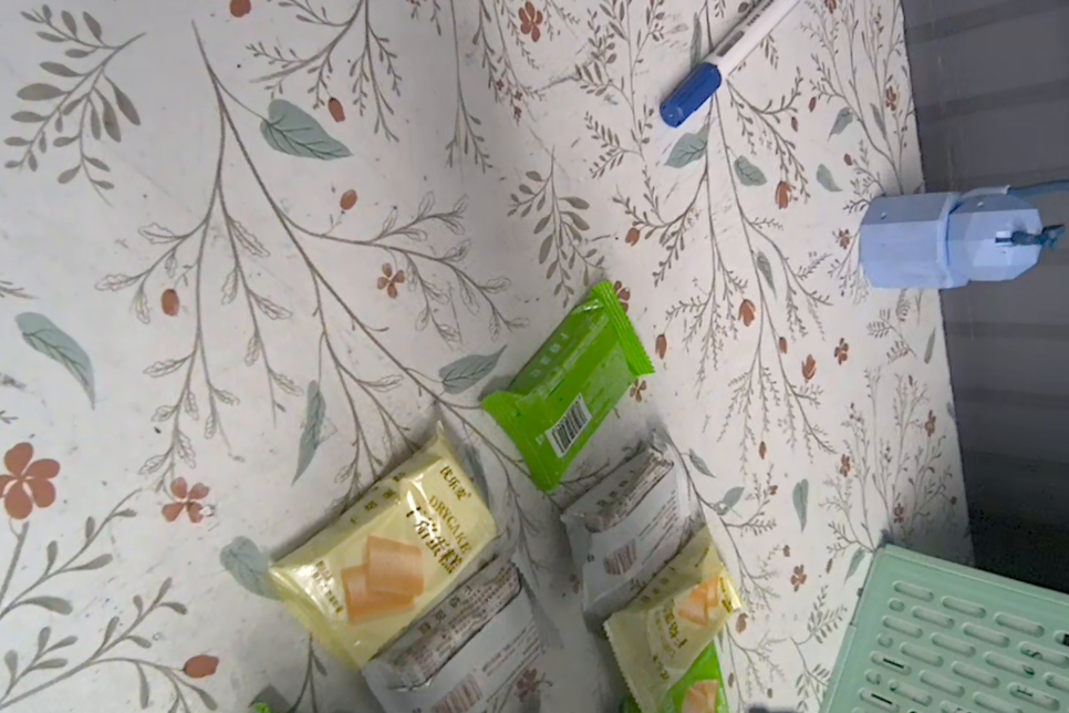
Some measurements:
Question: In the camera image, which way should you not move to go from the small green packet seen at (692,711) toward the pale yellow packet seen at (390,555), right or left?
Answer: right

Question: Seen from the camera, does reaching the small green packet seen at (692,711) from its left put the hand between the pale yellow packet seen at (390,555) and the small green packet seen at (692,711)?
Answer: yes

